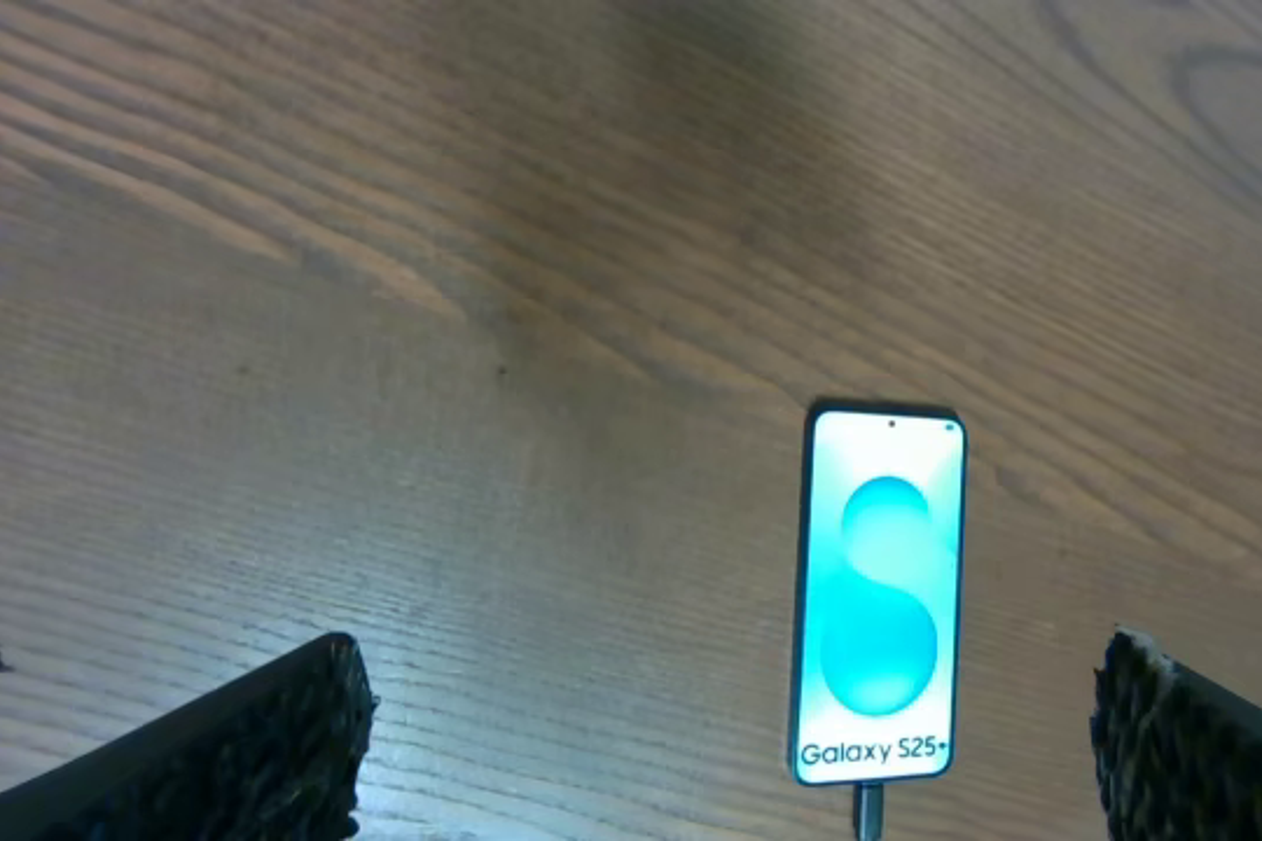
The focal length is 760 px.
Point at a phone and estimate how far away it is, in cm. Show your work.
Pixel: (884, 447)
Edges: (869, 782), (887, 404)
Size in pixels = sqrt((887 - 869)^2 + (782 - 404)^2) = 378 px
Real size: about 15.9 cm
Distance from the camera = focal length * real size / size in pixels = 760 * 15.9 / 378 = 32.0 cm
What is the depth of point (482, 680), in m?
0.28
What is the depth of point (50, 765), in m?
0.24
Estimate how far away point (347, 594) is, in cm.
26.7
